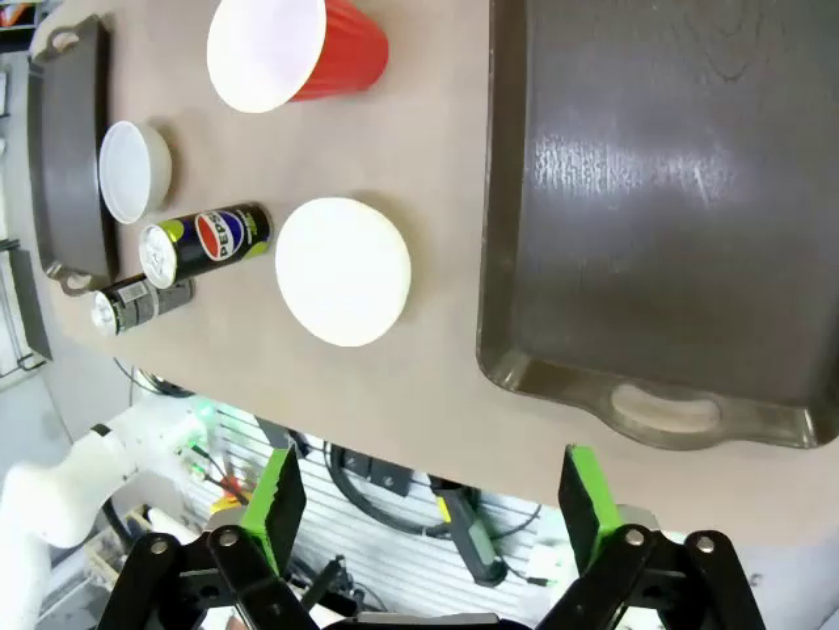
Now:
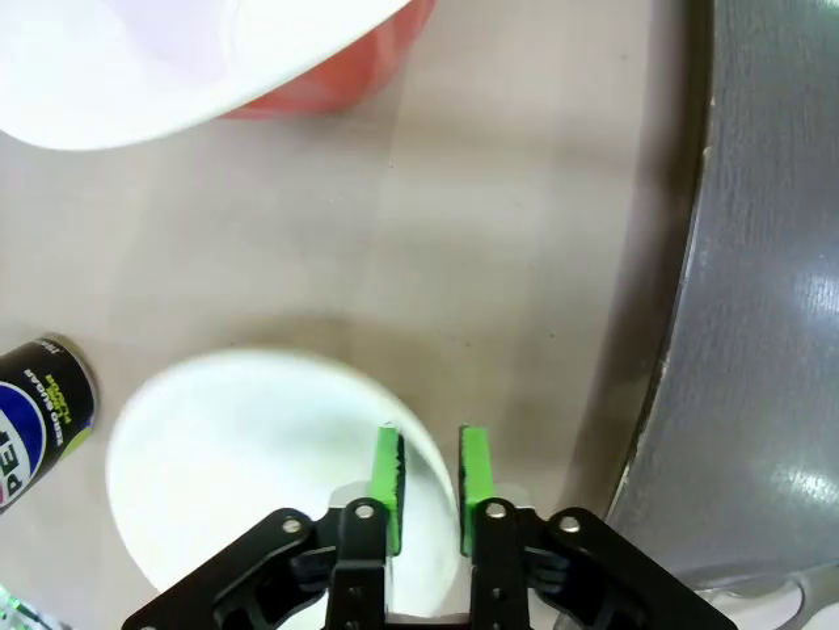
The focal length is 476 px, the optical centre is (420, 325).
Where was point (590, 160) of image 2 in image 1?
[464, 92]
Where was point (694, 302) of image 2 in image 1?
[529, 151]
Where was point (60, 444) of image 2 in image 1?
[250, 243]
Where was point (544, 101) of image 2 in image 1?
[441, 70]
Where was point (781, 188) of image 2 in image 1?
[579, 81]
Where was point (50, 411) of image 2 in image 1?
[247, 226]
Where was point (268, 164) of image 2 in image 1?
[339, 115]
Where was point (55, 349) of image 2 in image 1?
[253, 206]
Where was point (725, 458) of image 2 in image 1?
[583, 250]
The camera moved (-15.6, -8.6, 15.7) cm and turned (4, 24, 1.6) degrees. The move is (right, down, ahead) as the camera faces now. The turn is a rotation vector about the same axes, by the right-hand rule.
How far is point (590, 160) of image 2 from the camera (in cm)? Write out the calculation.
Match in image 1: (464, 92)
Lens distortion: too large to triangulate
Estimated depth ~ 14.1 cm
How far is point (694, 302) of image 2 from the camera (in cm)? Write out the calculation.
Match in image 1: (529, 151)
Lens distortion: too large to triangulate
Estimated depth ~ 15.0 cm
